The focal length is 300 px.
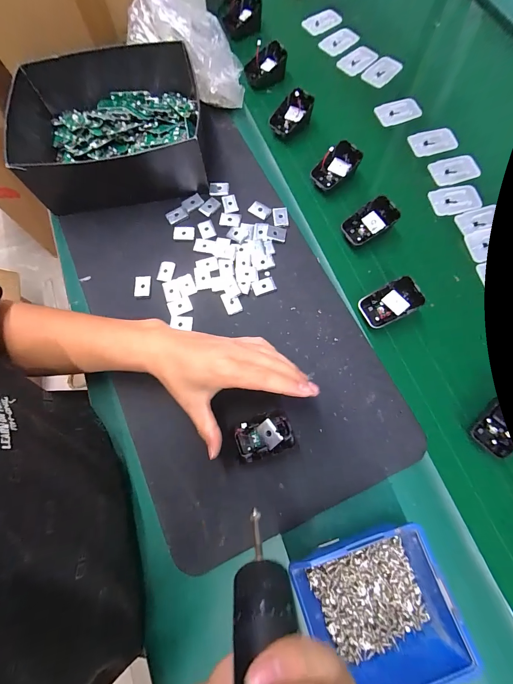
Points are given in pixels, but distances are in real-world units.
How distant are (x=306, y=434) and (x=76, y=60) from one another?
61.8cm

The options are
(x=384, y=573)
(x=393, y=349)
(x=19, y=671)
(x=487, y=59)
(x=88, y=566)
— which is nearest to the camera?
(x=19, y=671)

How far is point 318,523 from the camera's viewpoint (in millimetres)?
318

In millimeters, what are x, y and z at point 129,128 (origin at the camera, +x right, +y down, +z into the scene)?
(-188, -317, 445)

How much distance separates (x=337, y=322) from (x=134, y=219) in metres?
0.321

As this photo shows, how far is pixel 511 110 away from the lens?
3.253ft

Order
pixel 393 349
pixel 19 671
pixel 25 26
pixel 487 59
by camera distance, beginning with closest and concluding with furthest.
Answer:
pixel 19 671 < pixel 393 349 < pixel 25 26 < pixel 487 59

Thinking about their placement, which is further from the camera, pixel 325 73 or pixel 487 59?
pixel 487 59

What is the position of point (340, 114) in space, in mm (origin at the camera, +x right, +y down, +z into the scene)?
(193, -520, 686)

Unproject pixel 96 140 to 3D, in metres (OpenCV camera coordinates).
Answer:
(-0.238, -0.300, 0.446)

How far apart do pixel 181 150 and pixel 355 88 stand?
1.608 ft

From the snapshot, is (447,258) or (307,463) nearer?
(307,463)

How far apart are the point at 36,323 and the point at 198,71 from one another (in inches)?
16.65

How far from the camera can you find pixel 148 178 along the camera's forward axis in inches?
15.58

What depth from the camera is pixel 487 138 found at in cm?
105.6

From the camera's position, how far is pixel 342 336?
37.1 cm

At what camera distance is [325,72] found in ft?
1.913

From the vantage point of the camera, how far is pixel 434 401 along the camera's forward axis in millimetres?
371

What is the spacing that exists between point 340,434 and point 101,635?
0.866 ft

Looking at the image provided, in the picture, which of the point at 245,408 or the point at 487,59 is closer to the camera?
the point at 245,408

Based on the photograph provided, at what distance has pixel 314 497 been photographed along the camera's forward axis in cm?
32.2

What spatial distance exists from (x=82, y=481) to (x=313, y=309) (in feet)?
0.984

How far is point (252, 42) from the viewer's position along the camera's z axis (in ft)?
1.758
